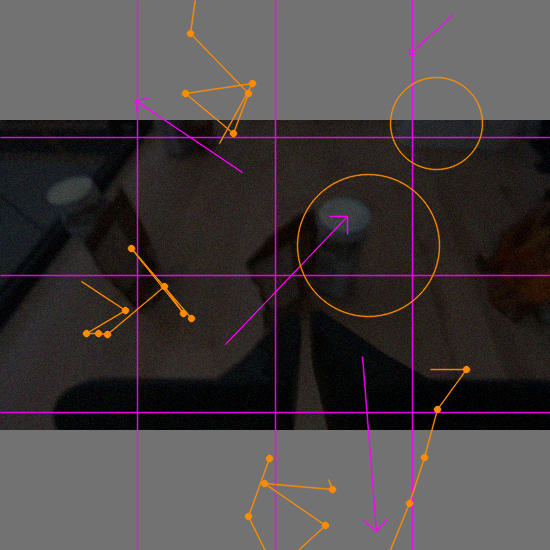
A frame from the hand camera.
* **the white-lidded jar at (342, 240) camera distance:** 0.241 m.
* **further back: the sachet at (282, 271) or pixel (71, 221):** Pixel (71, 221).
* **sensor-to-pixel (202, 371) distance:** 0.274 m.
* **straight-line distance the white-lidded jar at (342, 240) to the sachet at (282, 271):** 0.058 m.
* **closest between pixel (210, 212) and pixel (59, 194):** Pixel (59, 194).
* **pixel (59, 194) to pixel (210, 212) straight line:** 0.181 m.
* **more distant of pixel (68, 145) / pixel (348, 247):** Pixel (68, 145).
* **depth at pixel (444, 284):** 0.319 m.
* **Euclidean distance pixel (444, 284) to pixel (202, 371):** 0.284 m.
